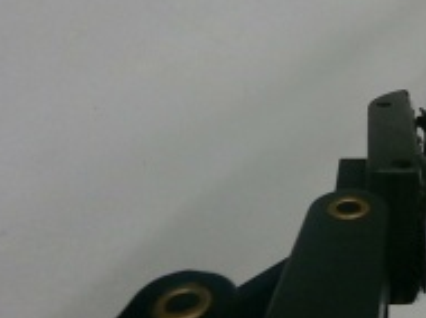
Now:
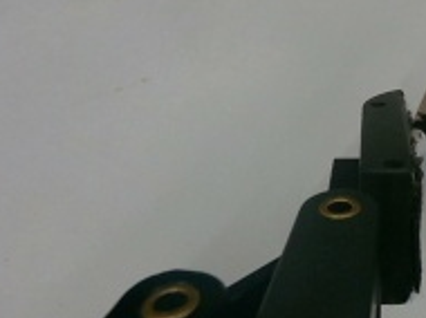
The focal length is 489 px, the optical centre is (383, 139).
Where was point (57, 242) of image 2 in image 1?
[146, 104]
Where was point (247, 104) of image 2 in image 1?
[344, 10]
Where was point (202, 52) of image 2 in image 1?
out of view
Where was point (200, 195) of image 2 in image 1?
[290, 88]
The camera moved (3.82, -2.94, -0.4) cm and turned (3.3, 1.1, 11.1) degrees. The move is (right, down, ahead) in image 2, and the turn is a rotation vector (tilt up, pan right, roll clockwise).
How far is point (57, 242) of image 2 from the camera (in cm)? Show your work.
Same point in image 1: (146, 104)
Lens distortion: too large to triangulate
Depth ≈ 21.9 cm
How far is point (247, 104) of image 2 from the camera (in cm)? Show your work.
Same point in image 1: (344, 10)
Lens distortion: small
With the camera's turn undone = (344, 10) rotated by (-3.3, -1.1, -11.1) degrees = (314, 50)
Disparity in x = 314 - 247 = 67 px
Pixels from centre = 314 - 383 = -69 px
Depth = (focal length × move right - pixels from centre × move ahead) / disparity = (489 × 3.82 - (-69) × (-0.4)) / 67 = (1867.98 - 27.6) / 67 = 1840.38 / 67 = 27.5 cm
